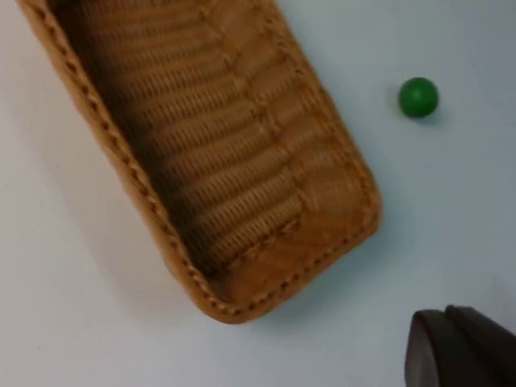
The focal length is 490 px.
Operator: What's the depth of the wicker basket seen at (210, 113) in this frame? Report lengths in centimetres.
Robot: Approx. 40.8 cm.
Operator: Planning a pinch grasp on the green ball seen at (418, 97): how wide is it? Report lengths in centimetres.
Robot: Approx. 4.2 cm.
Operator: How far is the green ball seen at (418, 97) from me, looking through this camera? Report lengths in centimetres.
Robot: Approx. 53.6 cm.
